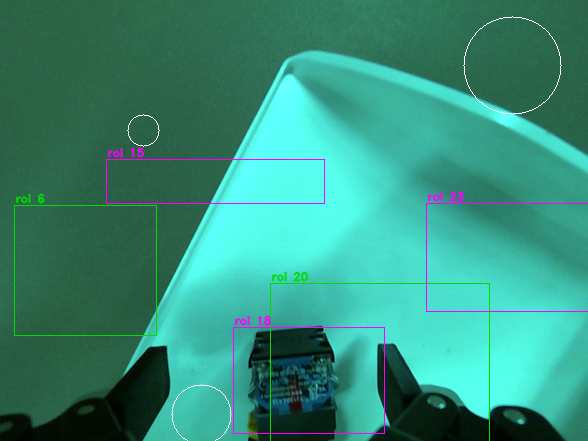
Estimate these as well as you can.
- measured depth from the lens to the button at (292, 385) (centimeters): 14.3
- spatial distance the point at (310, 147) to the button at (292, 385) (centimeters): 10.1
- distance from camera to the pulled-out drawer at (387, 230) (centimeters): 16.8
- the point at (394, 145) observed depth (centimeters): 16.5
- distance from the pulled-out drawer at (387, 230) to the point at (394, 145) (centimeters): 3.9
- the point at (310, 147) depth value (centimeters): 16.0
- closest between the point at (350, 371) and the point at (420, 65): point at (350, 371)
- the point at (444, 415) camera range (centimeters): 9.8
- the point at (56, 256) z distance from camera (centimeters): 23.8
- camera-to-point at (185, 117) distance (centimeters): 23.2
